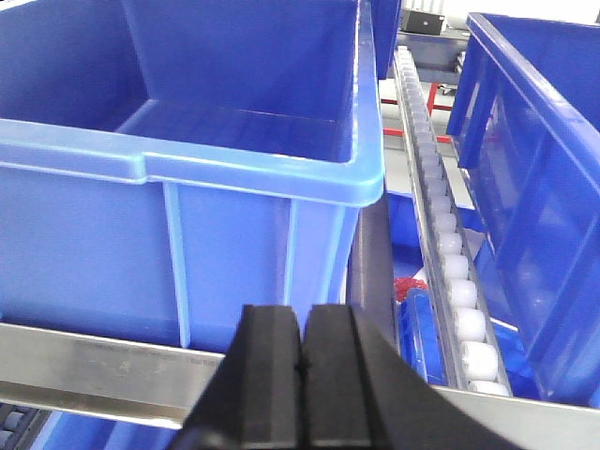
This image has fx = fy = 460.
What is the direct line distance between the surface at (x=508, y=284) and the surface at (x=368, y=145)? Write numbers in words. Two hundred forty-six millimetres
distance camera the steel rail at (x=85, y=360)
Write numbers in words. Three hundred eighteen millimetres
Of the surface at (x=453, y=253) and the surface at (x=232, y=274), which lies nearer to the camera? The surface at (x=232, y=274)
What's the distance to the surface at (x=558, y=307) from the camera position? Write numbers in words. Three hundred nine millimetres
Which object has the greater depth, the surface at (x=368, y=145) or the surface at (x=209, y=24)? The surface at (x=209, y=24)
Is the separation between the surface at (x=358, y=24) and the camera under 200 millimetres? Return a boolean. False
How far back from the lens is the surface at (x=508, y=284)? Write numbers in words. Four hundred thirteen millimetres
